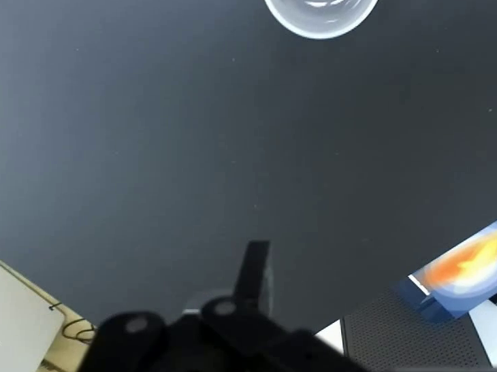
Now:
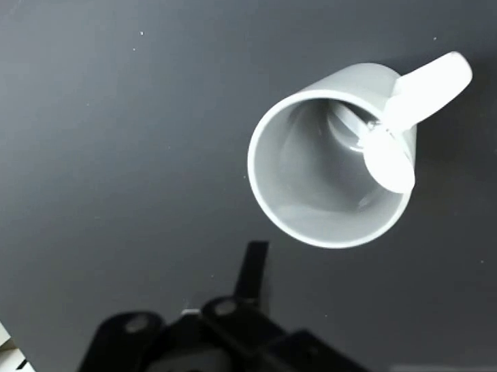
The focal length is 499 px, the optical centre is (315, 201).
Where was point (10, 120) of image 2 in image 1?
[9, 94]
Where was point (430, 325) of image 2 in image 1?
[417, 126]
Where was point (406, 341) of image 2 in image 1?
[403, 148]
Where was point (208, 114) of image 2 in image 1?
[187, 17]
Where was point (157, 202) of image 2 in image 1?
[167, 116]
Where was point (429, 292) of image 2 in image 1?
[408, 97]
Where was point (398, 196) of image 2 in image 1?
out of view
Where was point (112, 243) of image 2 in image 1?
[138, 173]
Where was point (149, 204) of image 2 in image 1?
[160, 121]
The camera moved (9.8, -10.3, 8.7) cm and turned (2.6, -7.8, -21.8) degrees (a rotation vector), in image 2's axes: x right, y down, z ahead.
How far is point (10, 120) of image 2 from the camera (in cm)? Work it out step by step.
Same point in image 1: (9, 94)
Lens distortion: small
Without the rotation = (9, 94) rotated by (-2.6, 7.8, 21.8) degrees = (149, 37)
Parallax in x = 149 - 10 = 139 px
Pixels from centre = 149 - 315 = -166 px
Depth = (focal length * move right - pixels from centre * move ahead) / parallax = (499 * 9.8 - (-166) * 8.7) / 139 = (4890.2 - (-1444.2)) / 139 = 6334.4 / 139 = 45.6 cm
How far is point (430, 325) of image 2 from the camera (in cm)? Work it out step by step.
Same point in image 1: (417, 126)
Lens distortion: small
Without the rotation = (417, 126) rotated by (-2.6, 7.8, 21.8) degrees = (505, 204)
Parallax in y = 204 - 325 = -121 px
Pixels from centre = 204 - 201 = 3 px
Depth = (focal length * move down - pixels from centre * move ahead) / parallax = (499 * (-10.3) - 3 * 8.7) / (-121) = (-5139.7 - 26.1) / (-121) = -5165.8 / (-121) = 42.7 cm
